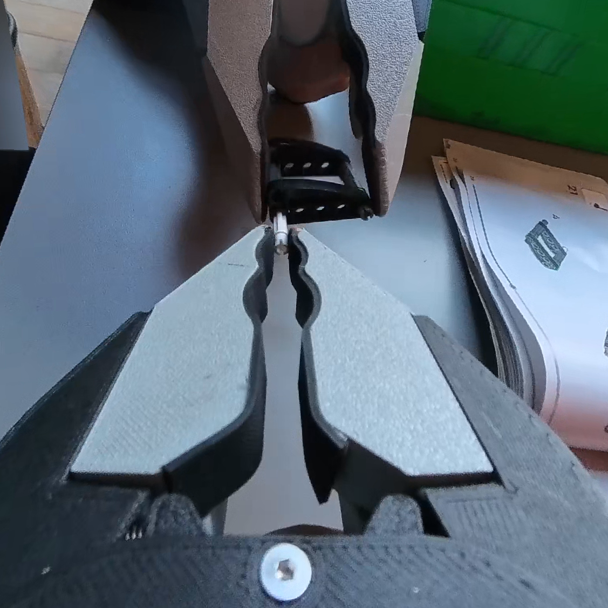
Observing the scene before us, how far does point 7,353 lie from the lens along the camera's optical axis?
0.163 meters

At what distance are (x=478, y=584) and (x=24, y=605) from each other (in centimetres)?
5.0

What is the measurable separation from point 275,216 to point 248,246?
4.3cm

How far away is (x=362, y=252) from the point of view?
0.232 m

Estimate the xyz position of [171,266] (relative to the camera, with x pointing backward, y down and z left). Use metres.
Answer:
(-0.198, -0.018, 0.062)

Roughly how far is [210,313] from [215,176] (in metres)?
0.154

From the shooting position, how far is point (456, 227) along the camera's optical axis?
0.258 meters

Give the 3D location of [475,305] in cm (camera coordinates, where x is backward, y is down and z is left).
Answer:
(-23.5, -0.1, -9.0)

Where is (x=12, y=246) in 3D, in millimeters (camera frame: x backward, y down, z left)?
(-182, -26, 127)

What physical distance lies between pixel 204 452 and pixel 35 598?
0.026 metres

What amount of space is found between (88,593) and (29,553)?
13 millimetres

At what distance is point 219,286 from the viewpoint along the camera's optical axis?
104 mm

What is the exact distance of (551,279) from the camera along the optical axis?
9.41 inches

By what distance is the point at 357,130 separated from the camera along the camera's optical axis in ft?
0.680

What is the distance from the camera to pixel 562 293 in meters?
0.231

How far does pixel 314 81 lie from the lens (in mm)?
219

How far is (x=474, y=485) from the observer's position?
0.221 ft
